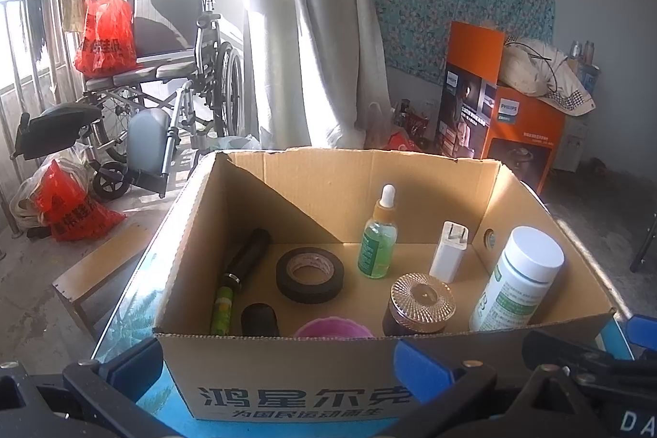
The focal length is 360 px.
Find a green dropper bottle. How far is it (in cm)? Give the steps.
Pixel: (379, 240)
Edge pixels: (364, 227), (397, 235)
Size in the image = sqrt((397 - 364)^2 + (235 - 227)^2) = 34 px
Real size: about 3.3 cm
Distance from the camera = focal length * real size / size in the image = 360 * 3.3 / 34 = 34.9 cm
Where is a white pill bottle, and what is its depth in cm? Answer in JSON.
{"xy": [518, 281], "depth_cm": 23.7}
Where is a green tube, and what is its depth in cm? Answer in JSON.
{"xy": [223, 312], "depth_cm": 31.1}
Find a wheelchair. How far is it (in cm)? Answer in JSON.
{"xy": [149, 139], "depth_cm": 102.1}
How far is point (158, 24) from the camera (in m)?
1.403
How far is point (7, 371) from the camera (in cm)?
7.5
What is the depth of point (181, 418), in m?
0.250
